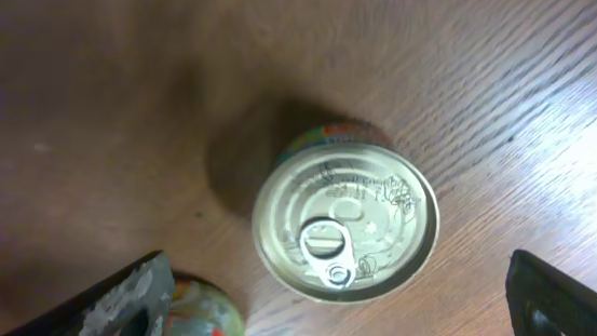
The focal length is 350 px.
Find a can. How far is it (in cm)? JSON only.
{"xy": [346, 223], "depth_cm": 14.2}
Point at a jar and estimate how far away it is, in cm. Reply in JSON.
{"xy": [205, 314], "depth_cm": 17.5}
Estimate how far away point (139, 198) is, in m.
0.18
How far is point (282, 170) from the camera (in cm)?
13.7
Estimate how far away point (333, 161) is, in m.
0.14
